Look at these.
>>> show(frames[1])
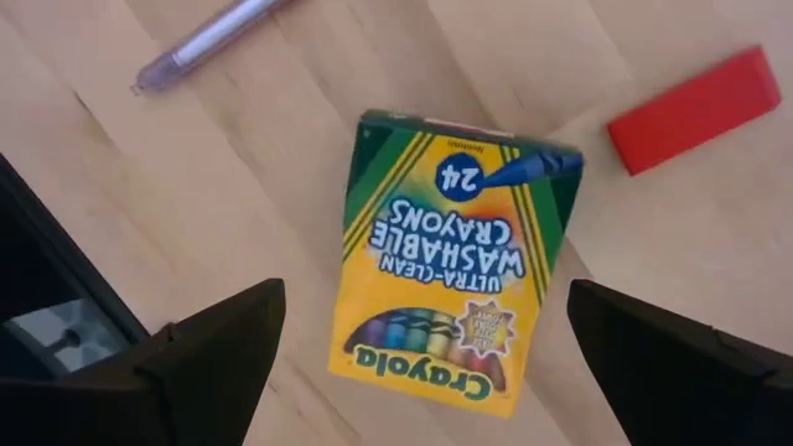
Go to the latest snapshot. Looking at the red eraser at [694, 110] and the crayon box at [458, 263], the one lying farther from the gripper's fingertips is the red eraser.
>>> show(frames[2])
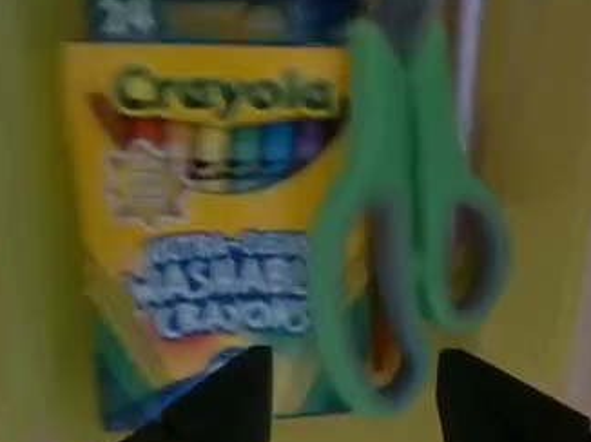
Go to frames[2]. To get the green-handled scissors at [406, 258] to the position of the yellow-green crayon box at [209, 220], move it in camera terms 50 mm to the left, 9 mm up and 12 mm back.
